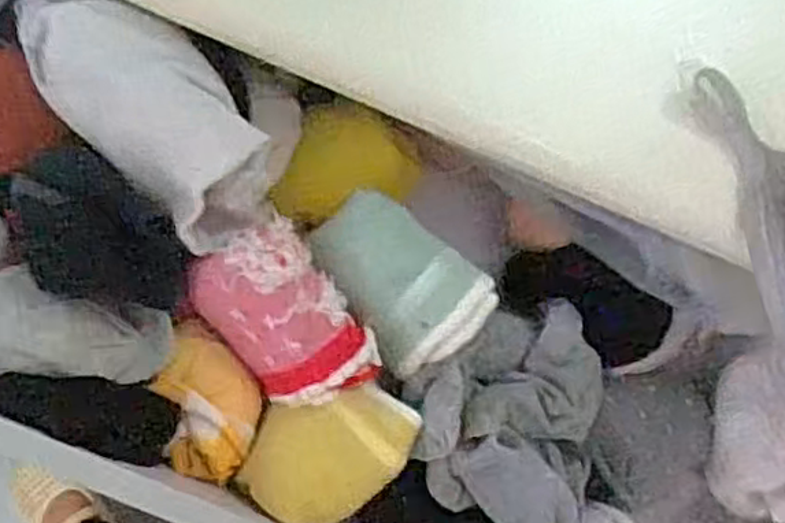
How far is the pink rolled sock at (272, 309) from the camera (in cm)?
42.9
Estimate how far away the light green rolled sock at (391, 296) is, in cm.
43.4
